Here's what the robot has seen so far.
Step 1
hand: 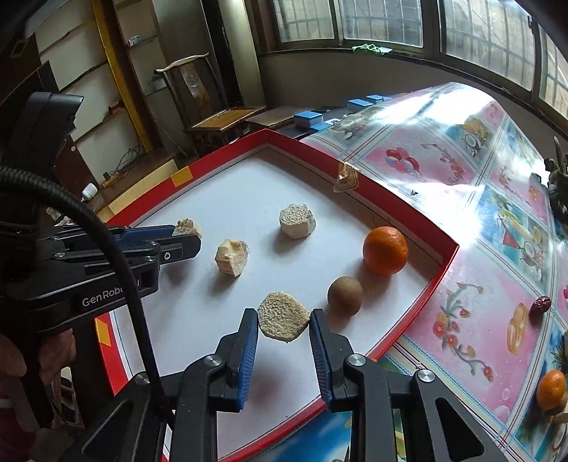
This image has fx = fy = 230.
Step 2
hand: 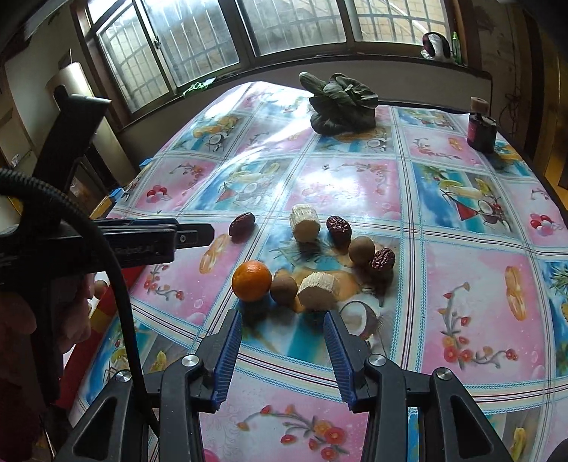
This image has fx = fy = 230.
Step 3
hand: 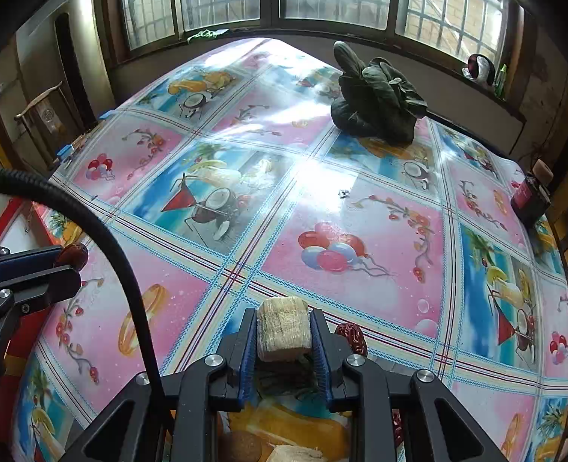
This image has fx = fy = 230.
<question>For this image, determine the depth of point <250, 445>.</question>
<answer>The camera depth at point <250, 445> is 6.9 cm.</answer>
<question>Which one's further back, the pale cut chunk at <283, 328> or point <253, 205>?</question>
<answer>Of the pale cut chunk at <283, 328> and point <253, 205>, the one sitting further away is point <253, 205>.</answer>
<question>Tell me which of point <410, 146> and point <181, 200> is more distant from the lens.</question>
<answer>Out of point <410, 146> and point <181, 200>, the one further from the camera is point <410, 146>.</answer>
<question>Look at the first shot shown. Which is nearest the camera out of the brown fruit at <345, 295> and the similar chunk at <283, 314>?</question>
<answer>Between the brown fruit at <345, 295> and the similar chunk at <283, 314>, the lens is nearest to the similar chunk.</answer>
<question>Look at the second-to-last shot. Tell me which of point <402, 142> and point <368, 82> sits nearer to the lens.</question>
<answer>Comparing how far point <402, 142> and point <368, 82> are from the camera, the nearer is point <402, 142>.</answer>
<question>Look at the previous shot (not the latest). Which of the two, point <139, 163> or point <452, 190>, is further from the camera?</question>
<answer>As for point <139, 163> and point <452, 190>, the farther away is point <139, 163>.</answer>
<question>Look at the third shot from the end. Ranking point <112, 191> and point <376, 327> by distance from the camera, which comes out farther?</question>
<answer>From the camera's viewpoint, the farther of point <112, 191> and point <376, 327> is point <112, 191>.</answer>
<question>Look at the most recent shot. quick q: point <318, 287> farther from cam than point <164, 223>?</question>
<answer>No</answer>
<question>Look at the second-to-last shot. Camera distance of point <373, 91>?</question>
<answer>From the look of it, point <373, 91> is 99.0 cm from the camera.</answer>
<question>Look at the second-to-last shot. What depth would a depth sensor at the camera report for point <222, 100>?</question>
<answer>Looking through the camera, point <222, 100> is about 51.1 cm away.</answer>
